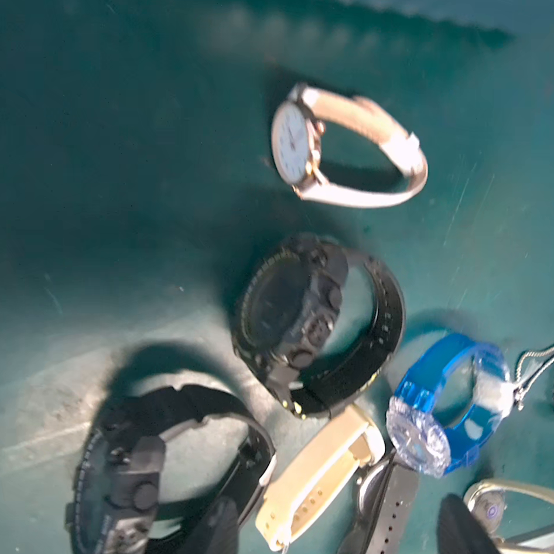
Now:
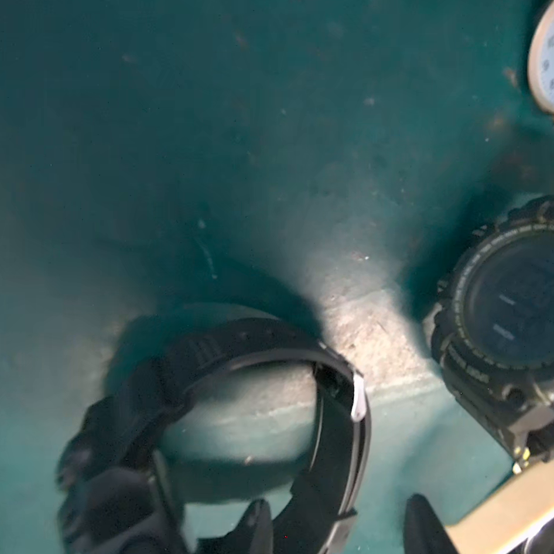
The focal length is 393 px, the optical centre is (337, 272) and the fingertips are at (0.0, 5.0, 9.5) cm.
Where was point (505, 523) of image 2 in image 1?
[306, 469]
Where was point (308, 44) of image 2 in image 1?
[113, 154]
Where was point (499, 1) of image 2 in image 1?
[245, 118]
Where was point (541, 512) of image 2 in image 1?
[330, 455]
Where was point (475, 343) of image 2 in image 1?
[249, 335]
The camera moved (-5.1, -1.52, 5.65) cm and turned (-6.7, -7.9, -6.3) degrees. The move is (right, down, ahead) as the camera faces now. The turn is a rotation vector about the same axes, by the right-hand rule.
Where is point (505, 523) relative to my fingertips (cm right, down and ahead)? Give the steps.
Same point in image 1: (306, 469)
Lens distortion: small
Without the rotation = (306, 469) rotated by (6.7, 7.9, 6.3) degrees = (343, 412)
Shift in x = 343 - 505 = -162 px
Pixels from centre = 343 - 337 = 6 px
Depth = (focal length * move right - pixels from centre * move ahead) / shift = (393 * (-5.1) - 6 * 5.65) / (-162) = (-2004.3 - 33.9) / (-162) = -2038.2 / (-162) = 12.6 cm
Right of the camera: about 5.3 cm
Down from the camera: about 7.6 cm
Offset = (right, down, depth) - fingertips = (5.3, 7.6, 12.6) - (0.0, 5.0, 9.5) = (5.3, 2.6, 3.1) cm
Between the fingers? no
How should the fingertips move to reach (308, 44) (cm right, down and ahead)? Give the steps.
Same point in image 1: (113, 154)
Lens distortion: small
Without the rotation = (113, 154) rotated by (6.7, 7.9, 6.3) degrees = (188, 90)
Shift in x = 188 - 308 = -120 px
Pixels from centre = 188 - 337 = -149 px
Depth = (focal length * move right - pixels from centre * move ahead) / shift = (393 * (-5.1) - (-149) * 5.65) / (-120) = (-2004.3 - (-841.85)) / (-120) = -1162.45 / (-120) = 9.7 cm
Right of the camera: about -0.7 cm
Down from the camera: about -5.3 cm
Offset = (right, down, depth) - fingertips = (-0.7, -5.3, 9.7) - (0.0, 5.0, 9.5) = (-0.7, -10.3, 0.2) cm
Between the fingers? no
